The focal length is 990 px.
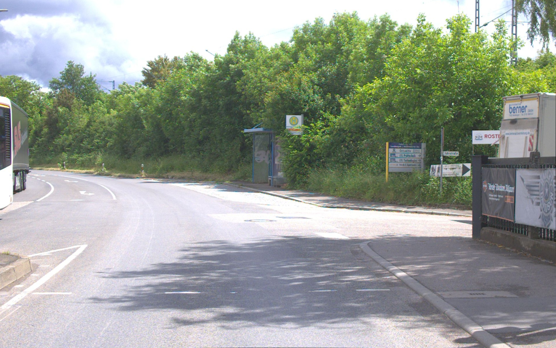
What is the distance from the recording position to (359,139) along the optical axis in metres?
42.8

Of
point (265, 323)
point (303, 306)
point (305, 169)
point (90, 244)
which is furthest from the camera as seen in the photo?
point (305, 169)

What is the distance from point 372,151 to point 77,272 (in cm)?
3068

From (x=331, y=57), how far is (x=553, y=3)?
30.0 metres

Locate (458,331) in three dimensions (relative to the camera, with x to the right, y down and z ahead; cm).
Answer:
(157, 138, 856)

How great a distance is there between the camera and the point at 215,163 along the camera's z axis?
223 feet

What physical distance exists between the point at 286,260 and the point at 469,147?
22176 millimetres

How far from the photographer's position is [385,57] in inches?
1635

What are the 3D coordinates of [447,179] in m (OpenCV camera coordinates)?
(5.94, 0.31, 34.35)

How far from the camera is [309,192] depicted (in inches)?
1644

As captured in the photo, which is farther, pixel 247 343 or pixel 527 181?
pixel 527 181

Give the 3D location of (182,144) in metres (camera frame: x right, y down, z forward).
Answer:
(-7.39, -2.04, 78.18)

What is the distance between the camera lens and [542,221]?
46.3 ft

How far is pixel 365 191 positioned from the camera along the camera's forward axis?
37122 millimetres

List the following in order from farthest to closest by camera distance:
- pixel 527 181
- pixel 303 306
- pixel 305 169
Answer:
pixel 305 169 > pixel 527 181 > pixel 303 306

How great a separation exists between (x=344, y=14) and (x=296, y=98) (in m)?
7.82

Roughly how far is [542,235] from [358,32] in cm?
3618

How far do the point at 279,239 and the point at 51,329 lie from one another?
9337 millimetres

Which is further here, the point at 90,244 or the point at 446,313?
the point at 90,244

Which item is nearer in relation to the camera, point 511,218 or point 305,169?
point 511,218

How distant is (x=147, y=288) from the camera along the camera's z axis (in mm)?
11338

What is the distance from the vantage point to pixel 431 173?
35.0 m

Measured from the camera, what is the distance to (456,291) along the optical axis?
10.7 metres
